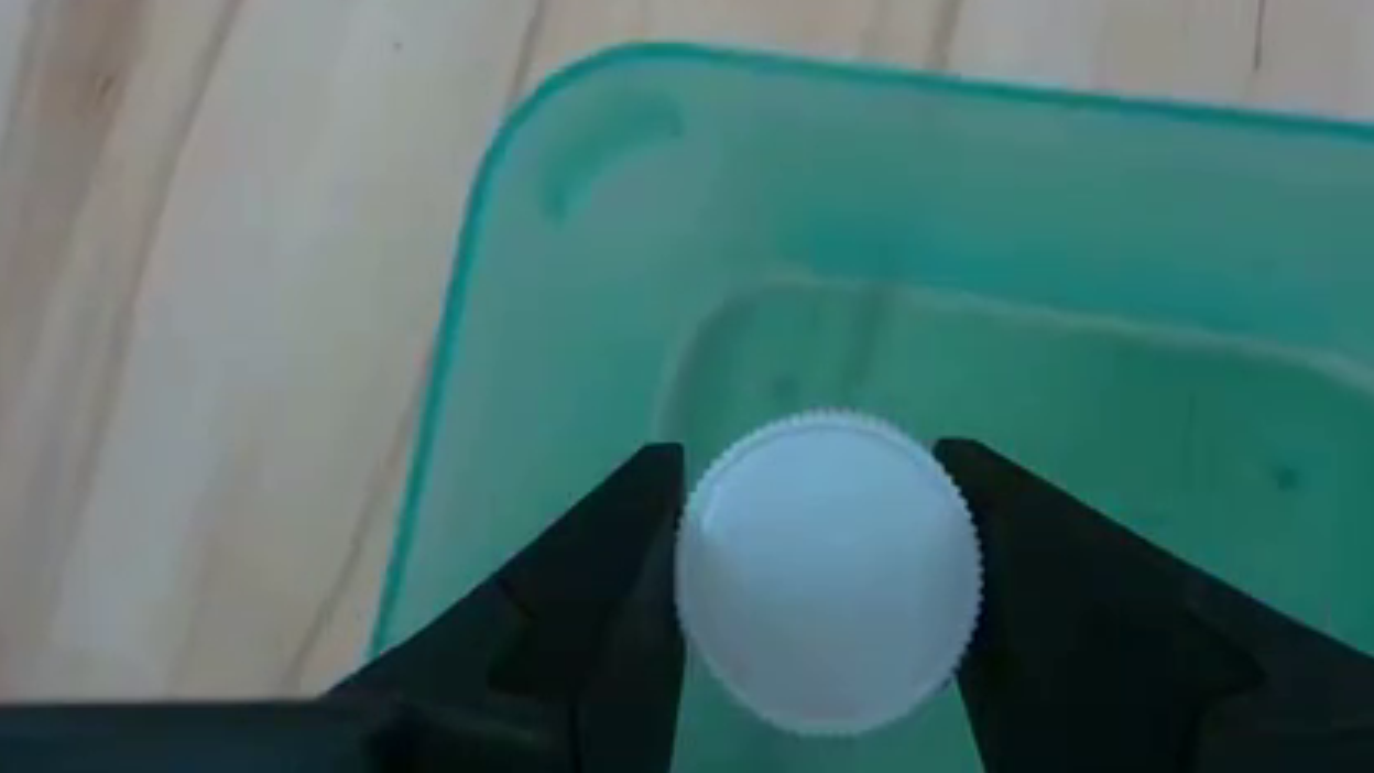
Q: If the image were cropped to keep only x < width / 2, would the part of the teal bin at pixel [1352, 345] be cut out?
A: yes
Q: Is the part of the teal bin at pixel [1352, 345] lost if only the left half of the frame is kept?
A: yes
